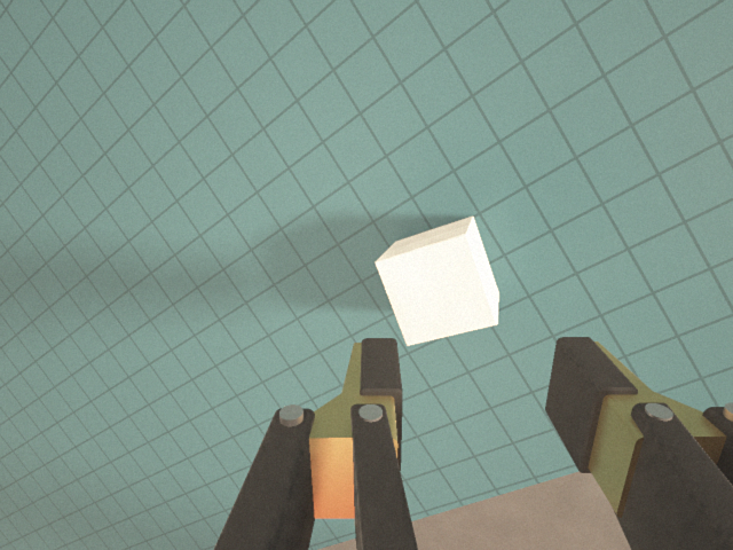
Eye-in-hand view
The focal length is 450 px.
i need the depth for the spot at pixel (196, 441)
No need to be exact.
26 cm.
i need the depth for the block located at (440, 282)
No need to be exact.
16 cm.
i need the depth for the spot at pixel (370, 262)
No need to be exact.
20 cm.
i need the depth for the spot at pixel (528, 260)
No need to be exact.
18 cm.
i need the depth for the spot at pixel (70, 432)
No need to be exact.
29 cm.
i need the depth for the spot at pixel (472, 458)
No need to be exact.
21 cm.
